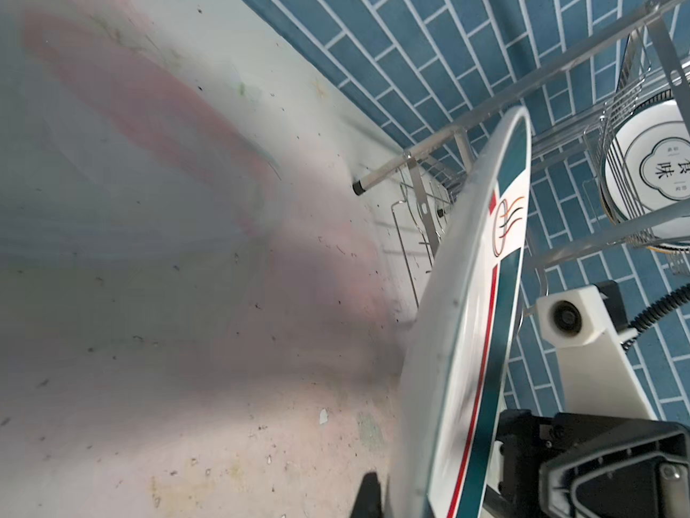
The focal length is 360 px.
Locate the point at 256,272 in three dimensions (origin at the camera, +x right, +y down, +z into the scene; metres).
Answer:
(-0.065, 0.011, 0.285)

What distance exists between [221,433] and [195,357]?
4.5 cm

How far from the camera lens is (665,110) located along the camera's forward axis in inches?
14.84

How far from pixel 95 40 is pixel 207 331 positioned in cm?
18.2

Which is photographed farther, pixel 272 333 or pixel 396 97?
pixel 396 97

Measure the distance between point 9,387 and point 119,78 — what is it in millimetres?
179

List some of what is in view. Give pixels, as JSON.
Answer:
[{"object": "edge-on teal-banded plate", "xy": [467, 327]}]

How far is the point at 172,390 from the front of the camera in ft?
0.690

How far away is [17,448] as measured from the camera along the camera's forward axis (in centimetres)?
15.9

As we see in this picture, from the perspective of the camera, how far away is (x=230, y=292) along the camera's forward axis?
0.856ft

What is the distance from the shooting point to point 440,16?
1.564 ft

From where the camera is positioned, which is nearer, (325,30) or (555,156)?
(325,30)

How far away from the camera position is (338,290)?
35.7 cm

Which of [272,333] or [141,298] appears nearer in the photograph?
[141,298]

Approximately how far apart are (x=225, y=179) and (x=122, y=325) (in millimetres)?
129

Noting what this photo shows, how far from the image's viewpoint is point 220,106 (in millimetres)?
315

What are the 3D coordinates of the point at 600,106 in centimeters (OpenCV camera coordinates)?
(52.4, -29.0, 68.0)

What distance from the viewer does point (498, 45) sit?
529mm
